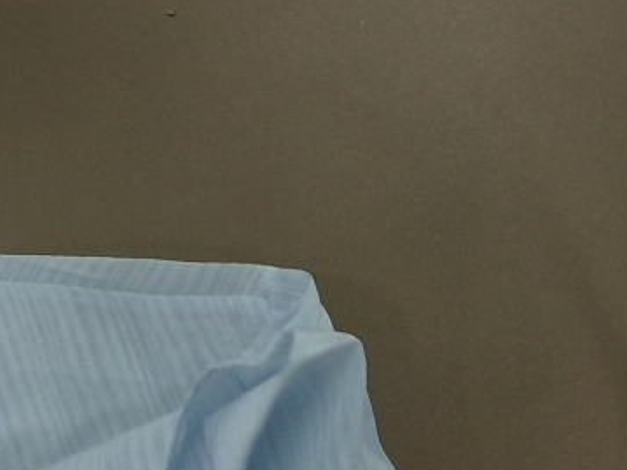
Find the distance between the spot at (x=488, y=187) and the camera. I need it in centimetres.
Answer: Depth: 27.9 centimetres.
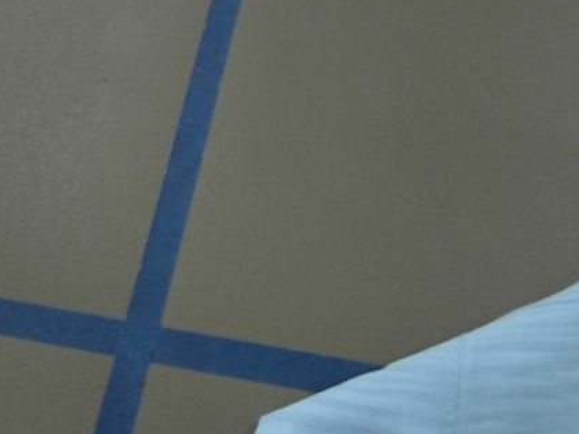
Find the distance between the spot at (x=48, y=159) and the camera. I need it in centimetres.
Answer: Depth: 20.0 centimetres.
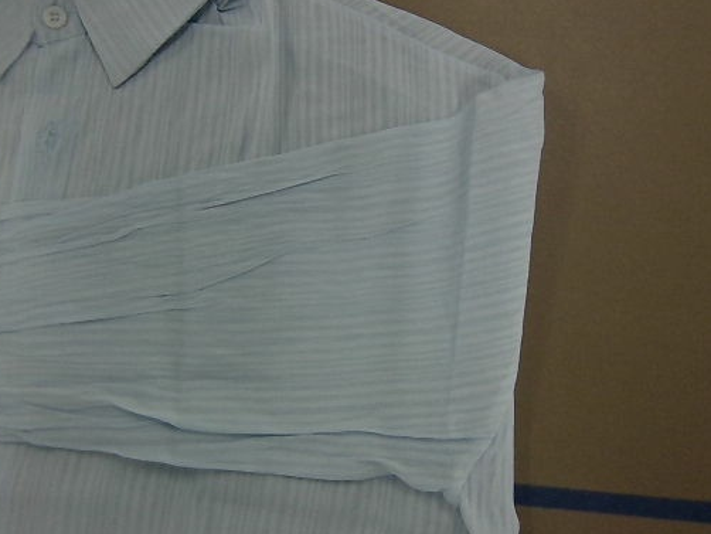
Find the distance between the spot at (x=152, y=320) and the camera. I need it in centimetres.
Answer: Depth: 32.4 centimetres.
